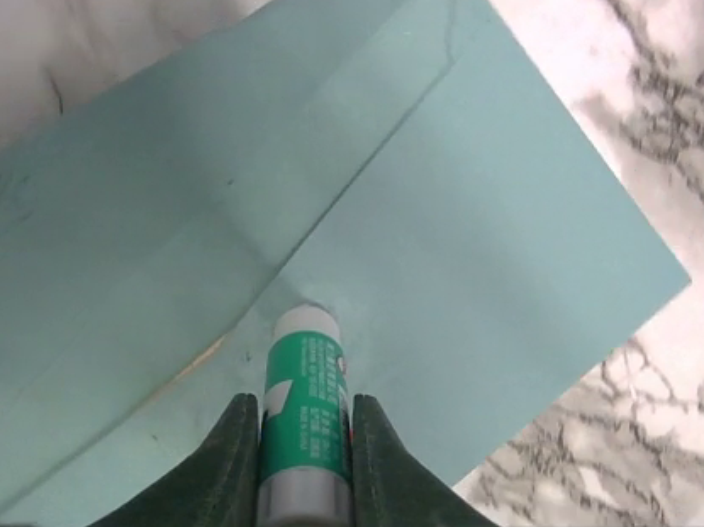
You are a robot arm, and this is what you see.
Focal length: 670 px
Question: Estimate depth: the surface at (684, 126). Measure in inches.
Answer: 7.1 inches.

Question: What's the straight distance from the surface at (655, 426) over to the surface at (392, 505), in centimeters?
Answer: 15.1 centimeters.

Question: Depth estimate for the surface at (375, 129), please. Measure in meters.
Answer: 0.169 meters.

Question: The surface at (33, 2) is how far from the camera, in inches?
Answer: 6.1 inches.

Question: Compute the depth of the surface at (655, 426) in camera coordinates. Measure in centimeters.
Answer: 20.2 centimeters.

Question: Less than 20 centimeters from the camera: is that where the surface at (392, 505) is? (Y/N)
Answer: Y.

